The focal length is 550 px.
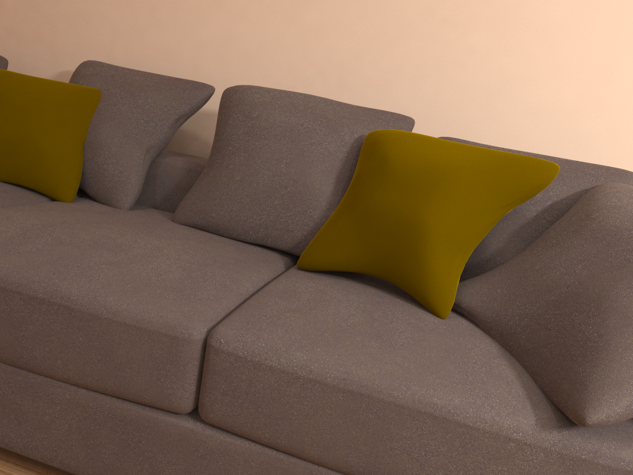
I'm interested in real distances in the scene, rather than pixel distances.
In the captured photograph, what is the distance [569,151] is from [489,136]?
33 cm

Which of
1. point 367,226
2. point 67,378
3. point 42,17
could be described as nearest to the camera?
point 67,378

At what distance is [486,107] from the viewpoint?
2.35 metres

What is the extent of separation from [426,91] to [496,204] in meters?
1.02

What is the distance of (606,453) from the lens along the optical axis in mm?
1060

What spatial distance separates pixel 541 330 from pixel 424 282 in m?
0.34

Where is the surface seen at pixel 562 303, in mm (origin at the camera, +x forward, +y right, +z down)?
(1261, 567, 153)

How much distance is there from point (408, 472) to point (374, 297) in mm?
523

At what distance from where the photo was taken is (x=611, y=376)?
105 cm

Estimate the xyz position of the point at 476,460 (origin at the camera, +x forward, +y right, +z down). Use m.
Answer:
(1.12, 0.33, 0.45)

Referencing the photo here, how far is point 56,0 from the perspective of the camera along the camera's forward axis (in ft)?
9.08

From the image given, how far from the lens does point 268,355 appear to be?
120cm

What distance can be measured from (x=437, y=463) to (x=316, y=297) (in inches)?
21.5

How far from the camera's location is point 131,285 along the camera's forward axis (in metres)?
1.37

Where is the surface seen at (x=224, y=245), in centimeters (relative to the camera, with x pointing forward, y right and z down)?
(186, -31, 3)

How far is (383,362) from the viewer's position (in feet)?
3.96

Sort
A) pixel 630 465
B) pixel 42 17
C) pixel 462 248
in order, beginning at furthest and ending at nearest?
pixel 42 17
pixel 462 248
pixel 630 465

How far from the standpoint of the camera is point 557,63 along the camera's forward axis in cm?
226

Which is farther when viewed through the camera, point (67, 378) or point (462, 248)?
point (462, 248)

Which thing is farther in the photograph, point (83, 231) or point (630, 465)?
point (83, 231)

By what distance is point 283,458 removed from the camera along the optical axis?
4.08ft

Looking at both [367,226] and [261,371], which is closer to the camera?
[261,371]

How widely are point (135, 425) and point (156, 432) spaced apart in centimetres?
6
